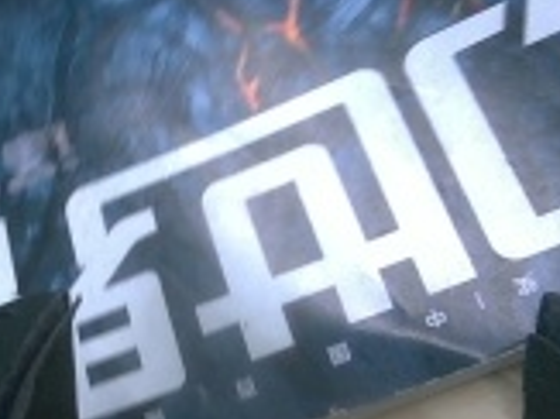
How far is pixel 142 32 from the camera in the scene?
12.5 cm

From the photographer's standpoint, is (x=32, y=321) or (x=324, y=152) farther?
(x=324, y=152)

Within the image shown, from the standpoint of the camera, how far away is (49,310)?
0.280 ft

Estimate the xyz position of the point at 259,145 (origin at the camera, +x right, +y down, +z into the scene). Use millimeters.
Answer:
(-3, -9, 112)

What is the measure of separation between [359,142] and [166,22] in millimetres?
37

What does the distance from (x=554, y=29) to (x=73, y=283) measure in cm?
8.6

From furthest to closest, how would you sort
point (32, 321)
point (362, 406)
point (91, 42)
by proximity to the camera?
point (91, 42)
point (362, 406)
point (32, 321)

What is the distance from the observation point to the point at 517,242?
0.112 meters

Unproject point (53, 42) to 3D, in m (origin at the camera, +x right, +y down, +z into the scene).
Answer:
(-0.041, -0.029, 0.134)

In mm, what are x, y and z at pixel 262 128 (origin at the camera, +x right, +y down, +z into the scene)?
(-3, -11, 110)

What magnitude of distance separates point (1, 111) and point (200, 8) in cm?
4.5

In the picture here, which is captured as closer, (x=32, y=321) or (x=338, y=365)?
(x=32, y=321)

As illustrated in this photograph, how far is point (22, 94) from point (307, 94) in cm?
5.8

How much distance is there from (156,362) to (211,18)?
56mm

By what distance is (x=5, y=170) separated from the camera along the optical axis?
0.136 metres

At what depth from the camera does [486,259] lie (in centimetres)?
11.2

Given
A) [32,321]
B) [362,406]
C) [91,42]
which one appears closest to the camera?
[32,321]

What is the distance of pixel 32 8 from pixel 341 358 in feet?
0.303

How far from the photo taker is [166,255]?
0.121m

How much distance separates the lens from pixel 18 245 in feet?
0.401

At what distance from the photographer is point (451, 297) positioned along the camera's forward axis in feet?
0.363

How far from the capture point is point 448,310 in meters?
0.110
